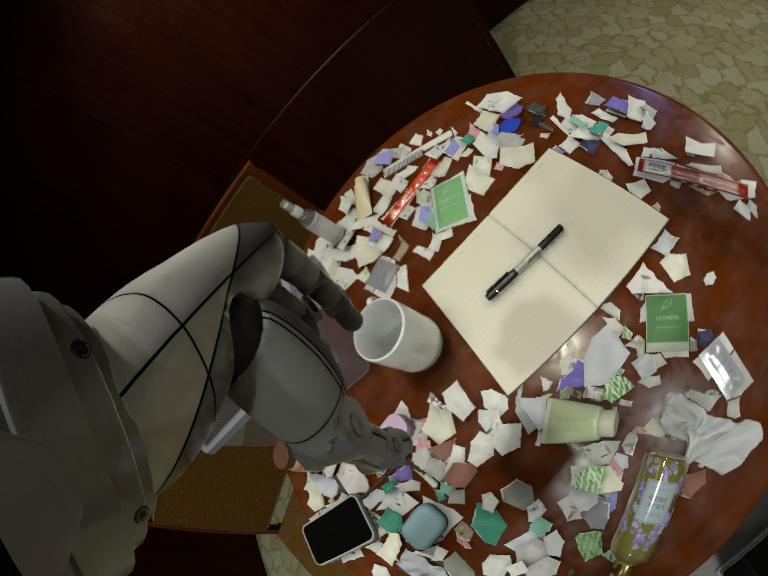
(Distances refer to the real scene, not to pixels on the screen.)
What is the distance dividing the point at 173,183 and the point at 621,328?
1.605m

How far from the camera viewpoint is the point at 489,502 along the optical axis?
12.31 inches

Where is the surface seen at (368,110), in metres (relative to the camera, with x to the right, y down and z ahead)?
(-0.070, -0.801, 1.371)

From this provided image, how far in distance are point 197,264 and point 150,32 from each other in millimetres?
1442

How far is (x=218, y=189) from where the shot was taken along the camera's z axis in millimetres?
1360

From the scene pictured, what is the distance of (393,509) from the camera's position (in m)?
0.382

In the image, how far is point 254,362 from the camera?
0.079 meters

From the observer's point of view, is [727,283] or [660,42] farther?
[660,42]

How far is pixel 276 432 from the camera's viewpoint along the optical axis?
0.295 ft

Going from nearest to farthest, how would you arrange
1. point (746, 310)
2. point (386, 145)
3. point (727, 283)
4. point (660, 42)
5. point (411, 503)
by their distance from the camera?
1. point (746, 310)
2. point (727, 283)
3. point (411, 503)
4. point (386, 145)
5. point (660, 42)

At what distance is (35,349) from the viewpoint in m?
0.028

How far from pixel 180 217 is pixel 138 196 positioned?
0.777ft

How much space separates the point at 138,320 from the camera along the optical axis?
0.176 feet

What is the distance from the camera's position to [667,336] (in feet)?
0.833

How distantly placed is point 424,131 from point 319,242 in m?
0.324

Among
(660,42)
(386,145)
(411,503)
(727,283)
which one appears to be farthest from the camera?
(660,42)

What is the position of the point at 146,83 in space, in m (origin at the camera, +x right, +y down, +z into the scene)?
(-0.929, -0.800, 0.908)

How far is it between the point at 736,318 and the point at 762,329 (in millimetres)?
36

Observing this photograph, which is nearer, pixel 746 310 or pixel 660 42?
pixel 746 310

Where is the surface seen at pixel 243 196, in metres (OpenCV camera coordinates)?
(-0.446, -0.290, 0.975)

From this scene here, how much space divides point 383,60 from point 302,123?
451 millimetres

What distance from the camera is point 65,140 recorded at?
2.820 feet
